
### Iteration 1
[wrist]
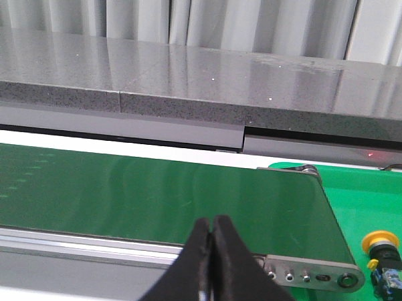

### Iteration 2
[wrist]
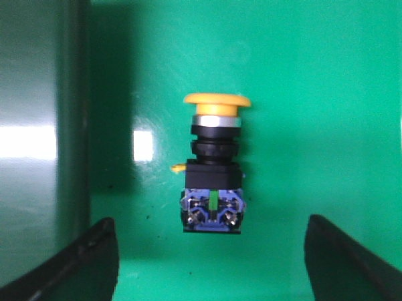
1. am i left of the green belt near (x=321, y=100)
Yes
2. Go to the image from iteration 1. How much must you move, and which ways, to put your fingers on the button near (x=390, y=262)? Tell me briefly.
17.1 centimeters to the right, 14.5 centimeters down and 17.1 centimeters forward.
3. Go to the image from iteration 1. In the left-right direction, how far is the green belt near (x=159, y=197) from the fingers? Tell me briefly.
Around 5.7 centimeters to the left.
